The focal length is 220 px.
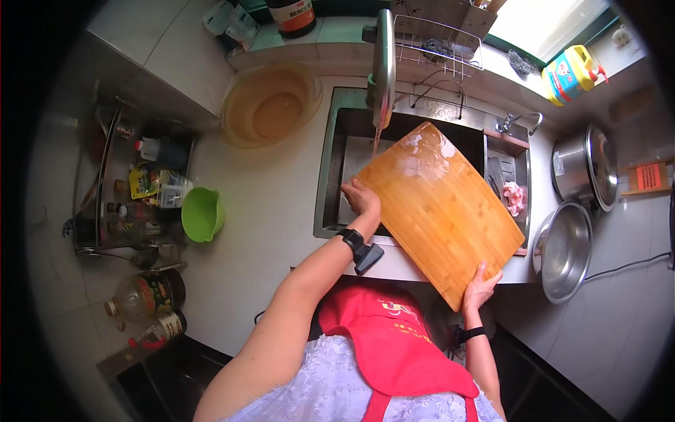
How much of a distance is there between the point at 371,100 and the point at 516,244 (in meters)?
0.584

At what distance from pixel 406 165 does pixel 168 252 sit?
770mm

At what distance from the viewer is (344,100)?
562 mm

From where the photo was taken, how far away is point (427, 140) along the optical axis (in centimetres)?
56.5

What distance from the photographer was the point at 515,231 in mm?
508

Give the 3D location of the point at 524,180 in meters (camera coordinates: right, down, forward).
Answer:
(0.567, -0.137, 0.559)

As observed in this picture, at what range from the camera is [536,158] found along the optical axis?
54.8cm

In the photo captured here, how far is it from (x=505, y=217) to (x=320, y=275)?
0.525m

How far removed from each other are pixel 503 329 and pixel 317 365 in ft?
4.136

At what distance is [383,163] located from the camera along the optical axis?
0.573 meters

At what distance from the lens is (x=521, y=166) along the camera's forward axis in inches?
22.66

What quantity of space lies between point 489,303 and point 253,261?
1401mm

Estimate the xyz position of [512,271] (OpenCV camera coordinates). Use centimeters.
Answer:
(50.1, 16.3, 54.7)

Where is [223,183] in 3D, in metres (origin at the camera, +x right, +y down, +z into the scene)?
(-0.407, -0.115, 0.569)

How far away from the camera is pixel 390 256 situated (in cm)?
55.1

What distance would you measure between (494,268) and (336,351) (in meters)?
0.490

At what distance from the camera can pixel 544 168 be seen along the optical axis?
21.54 inches

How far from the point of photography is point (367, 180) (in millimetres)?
572
